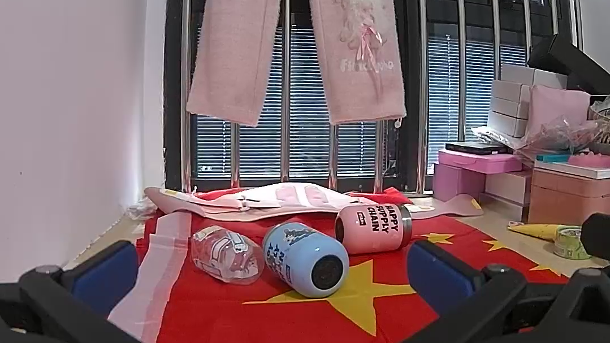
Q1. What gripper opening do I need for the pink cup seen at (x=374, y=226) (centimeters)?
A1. About 8.3 cm.

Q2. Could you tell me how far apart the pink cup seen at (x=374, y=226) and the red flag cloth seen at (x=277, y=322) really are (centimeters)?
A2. About 27.8 cm.

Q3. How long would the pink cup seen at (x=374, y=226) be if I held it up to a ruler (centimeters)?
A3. About 13.1 cm.

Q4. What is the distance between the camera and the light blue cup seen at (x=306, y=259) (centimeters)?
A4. About 50.0 cm.

